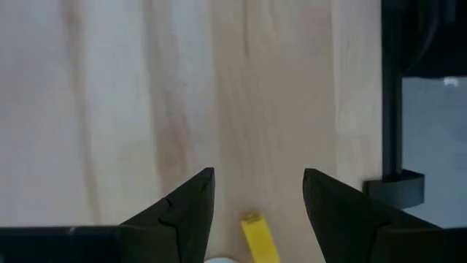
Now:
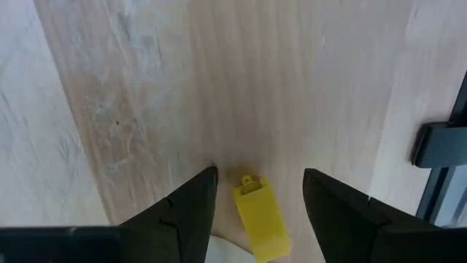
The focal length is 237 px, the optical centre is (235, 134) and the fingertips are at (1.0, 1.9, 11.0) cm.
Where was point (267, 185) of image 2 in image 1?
[264, 219]
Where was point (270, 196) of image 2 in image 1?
[266, 226]
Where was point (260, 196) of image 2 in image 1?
[259, 225]
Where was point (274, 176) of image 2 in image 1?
[268, 213]
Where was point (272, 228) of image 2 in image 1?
[268, 247]
